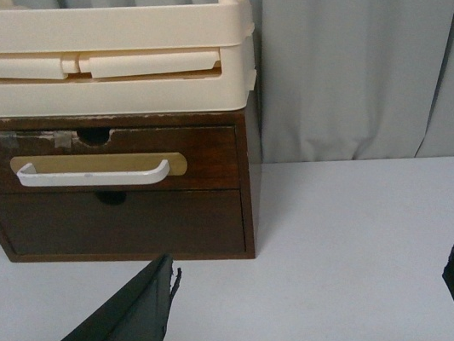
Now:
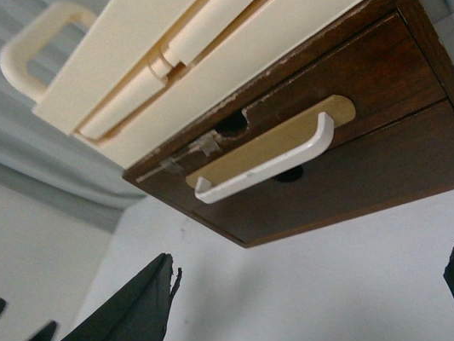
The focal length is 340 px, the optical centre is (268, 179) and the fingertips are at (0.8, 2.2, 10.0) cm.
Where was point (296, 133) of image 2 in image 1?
[139, 164]
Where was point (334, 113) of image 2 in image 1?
[172, 165]
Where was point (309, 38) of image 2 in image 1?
[183, 112]
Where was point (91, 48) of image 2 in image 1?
[22, 18]
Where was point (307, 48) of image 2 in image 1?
[179, 116]
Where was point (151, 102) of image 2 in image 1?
[38, 82]
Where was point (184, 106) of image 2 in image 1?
[66, 101]
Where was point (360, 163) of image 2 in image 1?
[170, 211]
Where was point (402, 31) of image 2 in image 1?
[232, 138]
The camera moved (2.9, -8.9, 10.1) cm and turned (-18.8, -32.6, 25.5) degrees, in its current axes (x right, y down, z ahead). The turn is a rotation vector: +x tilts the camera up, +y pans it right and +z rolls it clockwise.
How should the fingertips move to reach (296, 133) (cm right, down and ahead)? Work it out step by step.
Same point in image 1: (139, 164)
Lens distortion: small
Corrected for the turn = (139, 164) rotated by (18.8, 32.6, -25.5) degrees = (313, 66)
Parallax in y = 66 - 133 = -67 px
Pixels from centre = 66 - 179 = -113 px
Depth = (focal length * move down - pixels from centre * move ahead) / parallax = (340 * (-8.9) - (-113) * 10.1) / (-67) = (-3026 - (-1141.3)) / (-67) = -1884.7 / (-67) = 28.1 cm
Right of the camera = (x - centre x) * depth / focal length = (296 - 268) * 28.1 / 340 = 2.3 cm
Down from the camera = (y - centre y) * depth / focal length = (133 - 179) * 28.1 / 340 = -3.8 cm
From the fingertips = (right, down, depth) - fingertips = (2.3, -3.8, 28.1) - (0.8, 2.2, 10.0) = (1.5, -6.0, 18.1) cm
Would closing now pinch that exact spot? no
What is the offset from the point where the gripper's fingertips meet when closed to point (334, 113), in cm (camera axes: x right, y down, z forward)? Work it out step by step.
Same point in image 1: (172, 165)
Lens distortion: small
Corrected for the turn = (172, 165) rotated by (18.8, 32.6, -25.5) degrees = (343, 50)
Parallax in y = 50 - 113 = -63 px
Pixels from centre = 50 - 179 = -129 px
Depth = (focal length * move down - pixels from centre * move ahead) / parallax = (340 * (-8.9) - (-129) * 10.1) / (-63) = (-3026 - (-1302.9)) / (-63) = -1723.1 / (-63) = 27.4 cm
Right of the camera = (x - centre x) * depth / focal length = (334 - 268) * 27.4 / 340 = 5.3 cm
Down from the camera = (y - centre y) * depth / focal length = (113 - 179) * 27.4 / 340 = -5.3 cm
From the fingertips = (right, down, depth) - fingertips = (5.3, -5.3, 27.4) - (0.8, 2.2, 10.0) = (4.5, -7.5, 17.4) cm
Would closing now pinch that exact spot? no
